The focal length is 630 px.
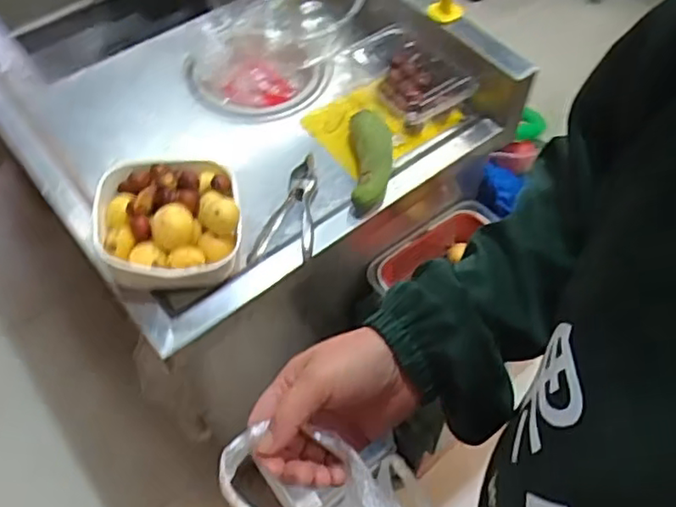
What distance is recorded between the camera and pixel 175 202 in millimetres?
733

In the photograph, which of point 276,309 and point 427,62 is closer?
point 427,62

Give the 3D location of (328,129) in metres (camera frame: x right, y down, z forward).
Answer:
(-0.013, -0.178, 0.896)

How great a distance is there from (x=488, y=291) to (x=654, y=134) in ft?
0.561

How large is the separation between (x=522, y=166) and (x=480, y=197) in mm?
107

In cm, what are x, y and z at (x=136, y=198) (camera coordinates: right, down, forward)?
(-24.0, -6.6, 75.5)

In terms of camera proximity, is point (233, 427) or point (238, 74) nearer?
point (238, 74)

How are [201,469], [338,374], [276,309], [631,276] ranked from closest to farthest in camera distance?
[631,276], [338,374], [276,309], [201,469]

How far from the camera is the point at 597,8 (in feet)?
8.155

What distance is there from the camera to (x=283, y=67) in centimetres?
97.4

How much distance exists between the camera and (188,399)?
1126 mm

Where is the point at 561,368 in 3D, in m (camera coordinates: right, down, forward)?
(0.102, 0.053, 0.288)

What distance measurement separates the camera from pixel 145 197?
75.8 cm

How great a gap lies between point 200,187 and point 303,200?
0.422 feet

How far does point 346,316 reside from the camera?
1.105 meters

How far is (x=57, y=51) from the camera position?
50.43 inches

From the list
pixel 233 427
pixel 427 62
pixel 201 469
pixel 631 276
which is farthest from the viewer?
pixel 201 469

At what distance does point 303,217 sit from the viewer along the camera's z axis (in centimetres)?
79.9

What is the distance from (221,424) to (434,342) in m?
0.838

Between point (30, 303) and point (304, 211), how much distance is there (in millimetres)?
1001

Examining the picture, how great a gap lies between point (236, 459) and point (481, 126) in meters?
0.621

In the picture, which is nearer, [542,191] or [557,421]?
[557,421]

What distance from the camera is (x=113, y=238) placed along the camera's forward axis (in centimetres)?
73.1
